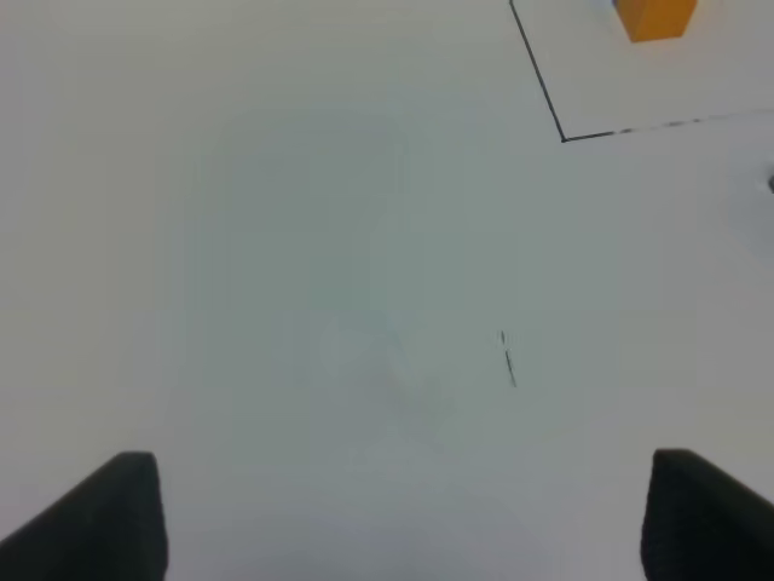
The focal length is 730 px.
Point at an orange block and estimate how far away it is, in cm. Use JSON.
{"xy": [648, 18], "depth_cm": 53.3}
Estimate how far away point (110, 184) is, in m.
0.49
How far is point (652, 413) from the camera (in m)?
0.41
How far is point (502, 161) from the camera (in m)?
0.50
